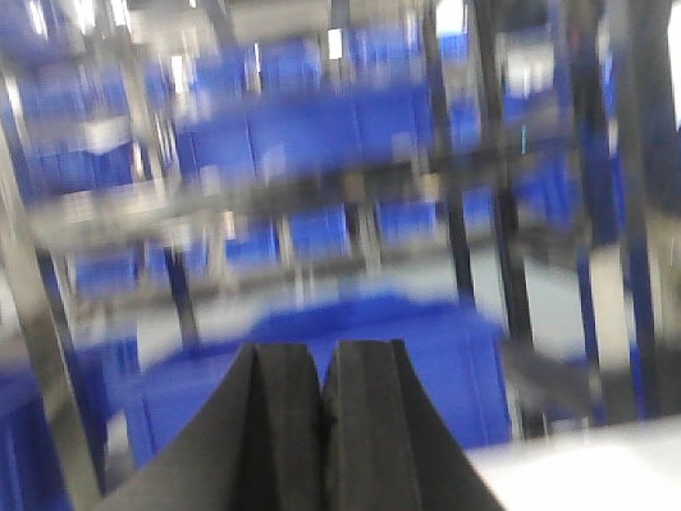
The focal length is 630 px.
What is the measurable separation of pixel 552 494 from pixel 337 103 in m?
0.706

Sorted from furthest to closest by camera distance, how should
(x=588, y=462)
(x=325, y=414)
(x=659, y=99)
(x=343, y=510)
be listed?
1. (x=659, y=99)
2. (x=588, y=462)
3. (x=325, y=414)
4. (x=343, y=510)

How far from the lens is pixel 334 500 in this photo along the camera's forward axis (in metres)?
0.078

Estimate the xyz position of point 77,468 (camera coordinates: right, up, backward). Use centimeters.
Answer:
(-30.8, -24.8, -74.9)

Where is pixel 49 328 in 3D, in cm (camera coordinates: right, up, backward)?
(-33.2, -8.3, -72.0)

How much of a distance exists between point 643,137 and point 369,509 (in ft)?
2.508

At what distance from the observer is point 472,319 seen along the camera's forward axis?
747 millimetres

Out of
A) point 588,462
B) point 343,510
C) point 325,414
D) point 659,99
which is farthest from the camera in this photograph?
point 659,99

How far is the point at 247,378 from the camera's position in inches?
3.92

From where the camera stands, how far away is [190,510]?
7.0 cm

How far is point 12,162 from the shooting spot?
696 millimetres

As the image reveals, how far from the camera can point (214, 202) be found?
678 mm

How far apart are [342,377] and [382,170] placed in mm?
595

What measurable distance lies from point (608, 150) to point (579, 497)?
364mm

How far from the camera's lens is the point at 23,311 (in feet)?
2.344

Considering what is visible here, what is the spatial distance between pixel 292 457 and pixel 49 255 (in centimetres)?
70.8

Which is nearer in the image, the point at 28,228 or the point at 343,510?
the point at 343,510

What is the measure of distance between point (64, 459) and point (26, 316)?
17.4cm

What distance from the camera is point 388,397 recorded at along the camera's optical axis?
96 mm

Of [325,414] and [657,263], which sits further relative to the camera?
[657,263]

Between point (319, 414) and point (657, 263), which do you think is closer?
point (319, 414)

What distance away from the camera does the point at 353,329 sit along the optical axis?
1.035 m

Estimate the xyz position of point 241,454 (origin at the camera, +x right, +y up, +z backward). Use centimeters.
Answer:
(-1.3, -2.5, -8.1)
